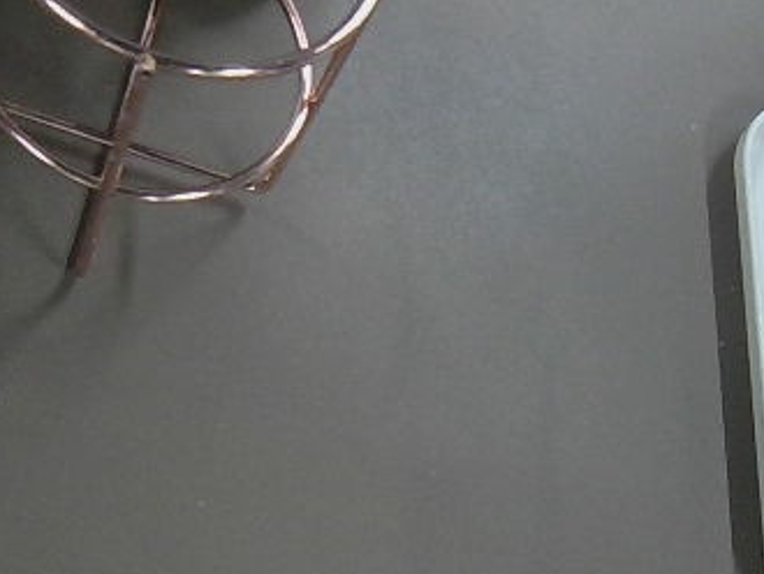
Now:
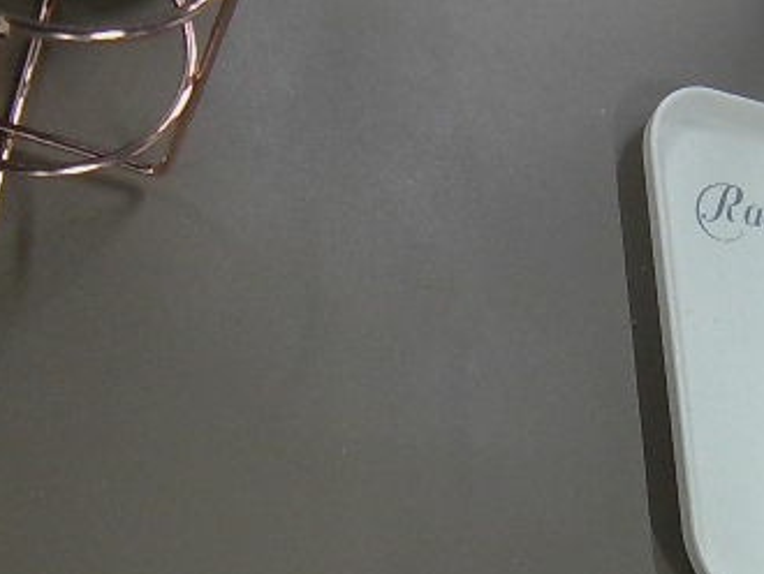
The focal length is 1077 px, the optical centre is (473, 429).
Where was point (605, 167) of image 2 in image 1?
[695, 185]
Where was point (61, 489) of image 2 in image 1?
[161, 508]
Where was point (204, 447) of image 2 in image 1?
[299, 468]
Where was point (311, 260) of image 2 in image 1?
[405, 278]
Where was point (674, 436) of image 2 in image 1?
[758, 461]
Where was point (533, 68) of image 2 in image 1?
[626, 82]
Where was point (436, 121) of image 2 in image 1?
[529, 136]
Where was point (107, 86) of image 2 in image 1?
[209, 99]
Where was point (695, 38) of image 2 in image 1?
out of view
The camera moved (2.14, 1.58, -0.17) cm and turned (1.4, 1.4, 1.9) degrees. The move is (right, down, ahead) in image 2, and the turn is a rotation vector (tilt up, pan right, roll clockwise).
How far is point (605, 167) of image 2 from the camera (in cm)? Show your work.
Same point in image 1: (695, 185)
Lens distortion: small
Without the rotation = (695, 185) rotated by (-1.4, -1.4, -1.9) degrees = (659, 207)
Disparity in x = 659 - 605 = 54 px
Pixels from centre = 659 - 473 = 186 px
Depth = (focal length × move right - pixels from centre × move ahead) / disparity = (1077 × 2.14 - 186 × (-0.17)) / 54 = (2304.78 - (-31.62)) / 54 = 2336.4 / 54 = 43.3 cm
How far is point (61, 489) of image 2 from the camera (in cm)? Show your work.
Same point in image 1: (161, 508)
Lens distortion: small
Without the rotation = (161, 508) rotated by (-1.4, -1.4, -1.9) degrees = (135, 546)
Disparity in x = 135 - 61 = 74 px
Pixels from centre = 135 - 473 = -338 px
Depth = (focal length × move right - pixels from centre × move ahead) / disparity = (1077 × 2.14 - (-338) × (-0.17)) / 74 = (2304.78 - 57.46) / 74 = 2247.32 / 74 = 30.4 cm
